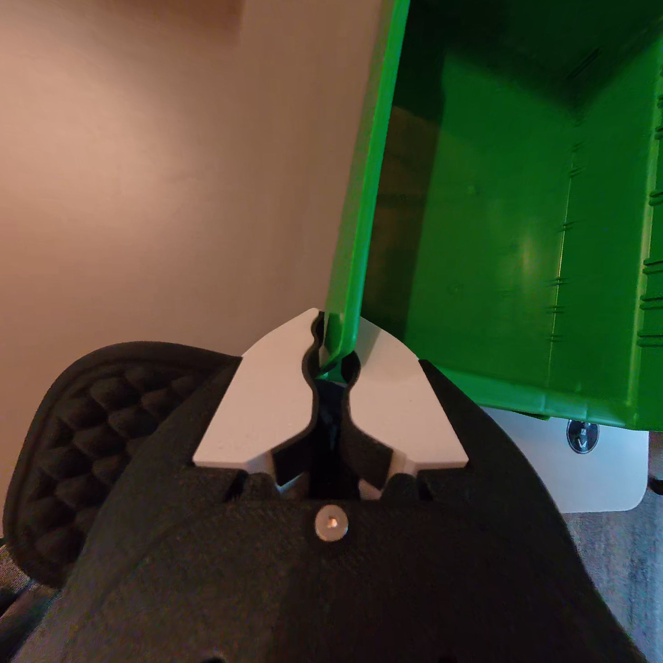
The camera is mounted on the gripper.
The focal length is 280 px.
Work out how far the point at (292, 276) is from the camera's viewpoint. Roughly 17.6 centimetres.
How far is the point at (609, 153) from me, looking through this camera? Roughly 20.6 centimetres.
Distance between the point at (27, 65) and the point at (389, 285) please Roughly 23.1 centimetres.
